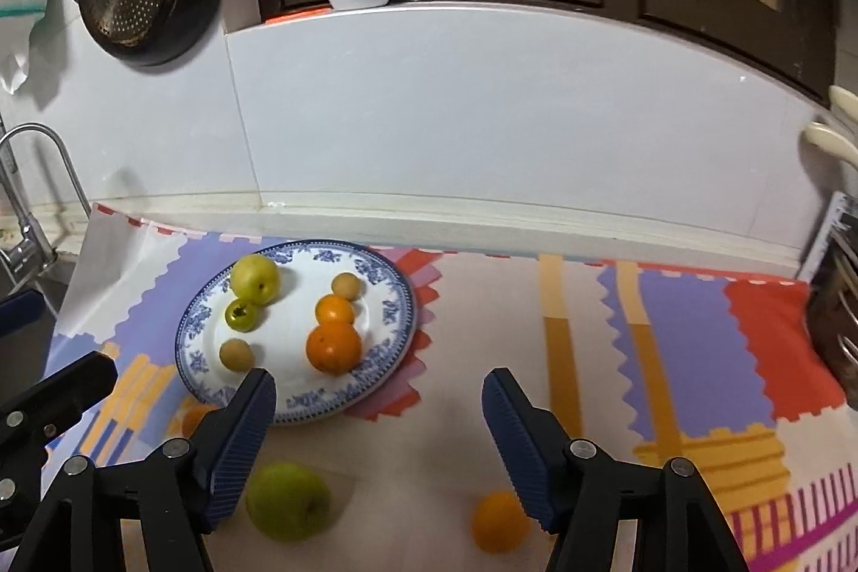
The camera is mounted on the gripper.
What width must the gripper clear to close on the small orange located at (334,348) (centimeters)?
4.1 cm

When you look at this photo, can you tell me which of the two, the small orange located at (334,348) or the apple located at (287,499), is positioned farther away from the camera that took it?
the small orange

The apple located at (287,499) from the small orange located at (334,348), distance (centimeters)?
11.8 cm

